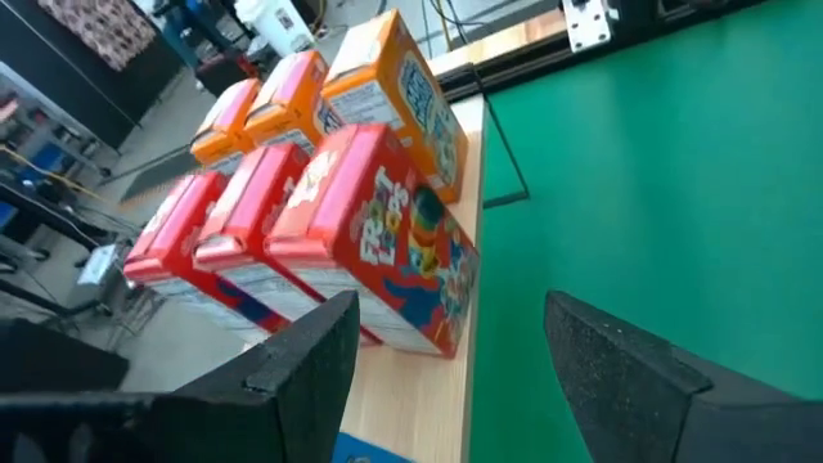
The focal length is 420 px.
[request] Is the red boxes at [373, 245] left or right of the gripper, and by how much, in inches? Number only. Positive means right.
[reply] -1.1
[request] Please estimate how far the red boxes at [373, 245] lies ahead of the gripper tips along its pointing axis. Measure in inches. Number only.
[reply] 3.0
